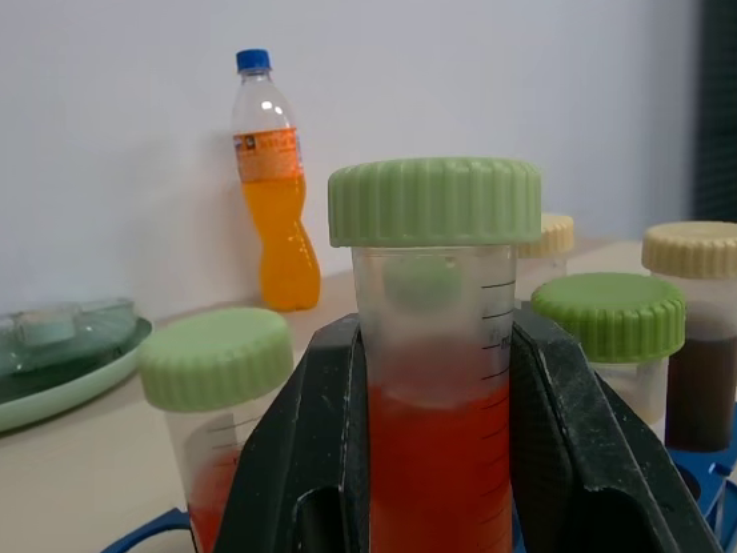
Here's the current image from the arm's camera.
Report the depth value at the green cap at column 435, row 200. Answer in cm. roughly 7.0 cm
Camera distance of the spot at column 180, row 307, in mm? roughly 577 mm
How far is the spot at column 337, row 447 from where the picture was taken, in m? roughly 0.061 m
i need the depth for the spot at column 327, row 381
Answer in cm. roughly 7.2 cm
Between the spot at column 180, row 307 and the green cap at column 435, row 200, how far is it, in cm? roughly 55.1 cm
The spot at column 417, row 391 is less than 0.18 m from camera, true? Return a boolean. true
